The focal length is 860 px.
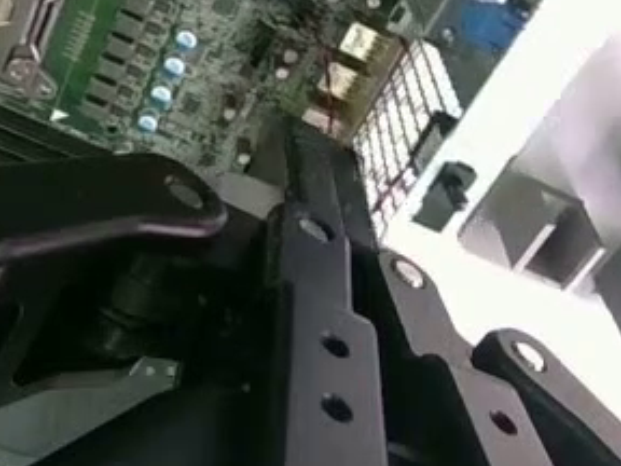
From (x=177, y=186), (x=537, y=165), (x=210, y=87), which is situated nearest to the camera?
(x=177, y=186)

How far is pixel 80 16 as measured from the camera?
337 millimetres

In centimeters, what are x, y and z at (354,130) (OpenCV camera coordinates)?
(1.7, -3.9, 33.1)

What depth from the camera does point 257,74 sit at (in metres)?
0.353

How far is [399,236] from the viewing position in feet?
0.715

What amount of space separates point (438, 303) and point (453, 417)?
0.107 feet

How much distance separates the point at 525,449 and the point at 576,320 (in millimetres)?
375

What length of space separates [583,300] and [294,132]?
0.320m

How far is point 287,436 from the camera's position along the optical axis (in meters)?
0.078

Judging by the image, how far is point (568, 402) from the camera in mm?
117

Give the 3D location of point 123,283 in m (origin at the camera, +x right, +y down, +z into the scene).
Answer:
(-0.024, 0.006, 0.107)

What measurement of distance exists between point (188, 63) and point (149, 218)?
25.5 centimetres

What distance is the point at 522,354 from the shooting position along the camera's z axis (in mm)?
126

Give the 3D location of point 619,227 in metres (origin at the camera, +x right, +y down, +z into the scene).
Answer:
(0.145, -0.003, 0.415)

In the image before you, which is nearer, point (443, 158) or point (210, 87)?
point (443, 158)

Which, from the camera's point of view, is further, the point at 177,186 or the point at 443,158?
the point at 443,158

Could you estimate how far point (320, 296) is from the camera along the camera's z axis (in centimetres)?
10.5

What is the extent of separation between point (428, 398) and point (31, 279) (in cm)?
4.8

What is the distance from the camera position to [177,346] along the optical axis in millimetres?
116

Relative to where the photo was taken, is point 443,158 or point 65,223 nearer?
point 65,223

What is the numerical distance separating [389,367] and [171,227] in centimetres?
3.4

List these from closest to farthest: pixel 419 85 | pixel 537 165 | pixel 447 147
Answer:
pixel 447 147, pixel 419 85, pixel 537 165

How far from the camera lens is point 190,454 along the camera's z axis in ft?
0.268
